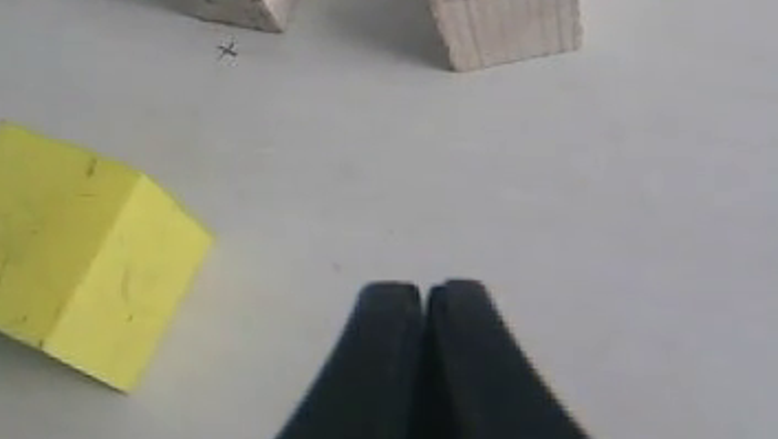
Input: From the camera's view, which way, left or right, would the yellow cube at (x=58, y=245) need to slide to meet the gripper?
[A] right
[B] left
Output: [A]
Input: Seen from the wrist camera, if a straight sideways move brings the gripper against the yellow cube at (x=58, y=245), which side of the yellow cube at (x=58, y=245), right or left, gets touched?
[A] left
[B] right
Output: [B]
